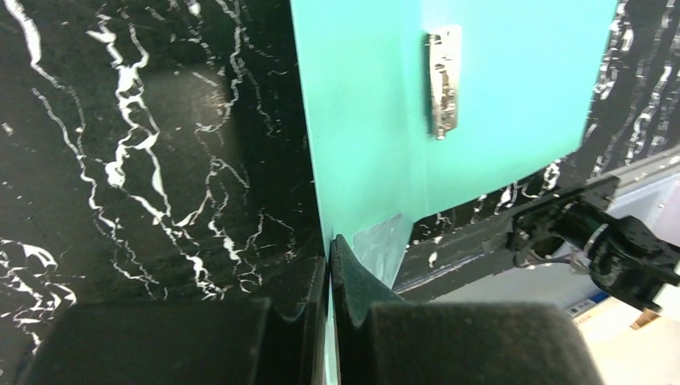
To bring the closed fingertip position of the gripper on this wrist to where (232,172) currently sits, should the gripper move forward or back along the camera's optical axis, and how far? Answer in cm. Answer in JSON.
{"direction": "forward", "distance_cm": 13.7}

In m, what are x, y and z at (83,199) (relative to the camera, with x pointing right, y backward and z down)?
(-0.184, -0.253, 0.002)

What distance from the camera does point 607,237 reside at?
1.436 feet

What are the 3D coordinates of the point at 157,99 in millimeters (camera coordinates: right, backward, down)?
(-122, -238, -67)

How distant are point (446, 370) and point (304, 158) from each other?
0.925 feet

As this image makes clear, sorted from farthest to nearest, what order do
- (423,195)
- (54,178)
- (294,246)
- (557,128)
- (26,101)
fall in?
(557,128)
(423,195)
(294,246)
(54,178)
(26,101)

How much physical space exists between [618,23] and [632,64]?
7.2 cm

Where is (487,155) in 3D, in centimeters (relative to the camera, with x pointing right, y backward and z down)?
(17.3, -39.0, -4.6)

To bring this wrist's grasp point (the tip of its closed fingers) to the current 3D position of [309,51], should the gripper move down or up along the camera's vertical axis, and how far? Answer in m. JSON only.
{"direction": "up", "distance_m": 0.120}

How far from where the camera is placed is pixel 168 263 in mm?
308

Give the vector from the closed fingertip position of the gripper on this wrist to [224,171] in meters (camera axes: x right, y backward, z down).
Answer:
(-0.087, -0.134, -0.038)

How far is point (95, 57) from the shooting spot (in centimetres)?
21.3

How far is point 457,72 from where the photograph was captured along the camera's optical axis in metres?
0.312

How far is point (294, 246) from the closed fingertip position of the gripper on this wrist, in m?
0.210

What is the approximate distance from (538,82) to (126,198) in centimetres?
40.7

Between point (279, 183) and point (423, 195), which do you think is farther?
point (423, 195)

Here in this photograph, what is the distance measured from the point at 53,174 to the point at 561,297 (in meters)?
0.828

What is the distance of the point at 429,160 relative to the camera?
360 millimetres

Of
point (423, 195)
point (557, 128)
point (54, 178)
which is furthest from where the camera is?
point (557, 128)

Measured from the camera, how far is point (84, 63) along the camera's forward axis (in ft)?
0.697

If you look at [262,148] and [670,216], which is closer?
[262,148]

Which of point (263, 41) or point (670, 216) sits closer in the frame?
point (263, 41)

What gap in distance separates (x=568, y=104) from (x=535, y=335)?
462mm

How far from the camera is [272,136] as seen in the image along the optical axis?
0.929ft

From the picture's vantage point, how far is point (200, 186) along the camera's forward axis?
282 mm

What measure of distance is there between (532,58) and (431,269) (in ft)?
0.908

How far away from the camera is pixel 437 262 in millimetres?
466
